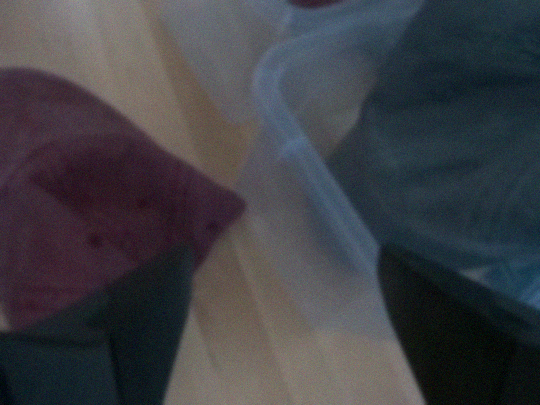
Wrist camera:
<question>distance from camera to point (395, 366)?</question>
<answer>31.4 cm</answer>
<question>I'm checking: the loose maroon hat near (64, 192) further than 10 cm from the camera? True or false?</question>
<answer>true</answer>
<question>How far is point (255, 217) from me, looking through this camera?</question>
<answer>31.9 cm</answer>
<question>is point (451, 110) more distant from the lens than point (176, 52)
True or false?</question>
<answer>false</answer>
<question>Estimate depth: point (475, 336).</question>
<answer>6.8 cm</answer>
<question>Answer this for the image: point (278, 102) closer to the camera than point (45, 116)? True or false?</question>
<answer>true</answer>
